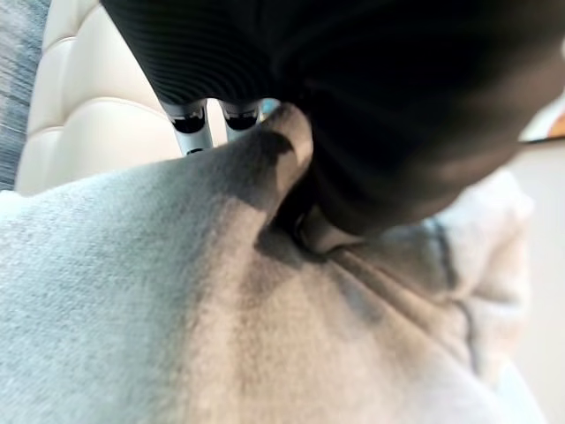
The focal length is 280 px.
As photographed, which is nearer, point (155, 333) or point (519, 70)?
point (519, 70)

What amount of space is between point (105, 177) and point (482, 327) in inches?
4.59

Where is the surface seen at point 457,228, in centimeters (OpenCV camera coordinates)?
(4.4, 0.0, 7.2)

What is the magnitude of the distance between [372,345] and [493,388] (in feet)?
0.120

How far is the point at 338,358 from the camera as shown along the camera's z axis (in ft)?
0.230

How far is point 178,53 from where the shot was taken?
71mm

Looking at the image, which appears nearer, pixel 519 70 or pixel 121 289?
pixel 519 70

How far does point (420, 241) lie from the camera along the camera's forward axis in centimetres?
8.1

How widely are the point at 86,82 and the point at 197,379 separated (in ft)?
1.748

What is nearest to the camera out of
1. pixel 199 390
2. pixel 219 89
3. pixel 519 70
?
pixel 519 70

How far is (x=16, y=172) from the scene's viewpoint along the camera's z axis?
0.518 meters

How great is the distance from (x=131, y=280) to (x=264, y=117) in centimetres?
6.3

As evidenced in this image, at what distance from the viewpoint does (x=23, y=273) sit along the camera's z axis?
0.225ft

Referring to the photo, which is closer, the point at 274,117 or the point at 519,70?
the point at 519,70

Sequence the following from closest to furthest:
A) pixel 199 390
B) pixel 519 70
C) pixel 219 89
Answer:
pixel 519 70 → pixel 199 390 → pixel 219 89

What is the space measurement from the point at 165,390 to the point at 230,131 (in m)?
0.102

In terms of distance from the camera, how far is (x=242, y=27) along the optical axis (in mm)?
60

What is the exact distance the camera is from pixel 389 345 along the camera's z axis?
2.95 inches

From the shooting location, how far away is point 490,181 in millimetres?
73

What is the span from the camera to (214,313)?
0.218 ft

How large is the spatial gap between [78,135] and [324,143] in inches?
19.19

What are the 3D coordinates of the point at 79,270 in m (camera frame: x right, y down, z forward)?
(-0.051, 0.010, 0.068)

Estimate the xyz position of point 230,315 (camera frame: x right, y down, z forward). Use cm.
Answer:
(-1.4, 2.2, 6.8)
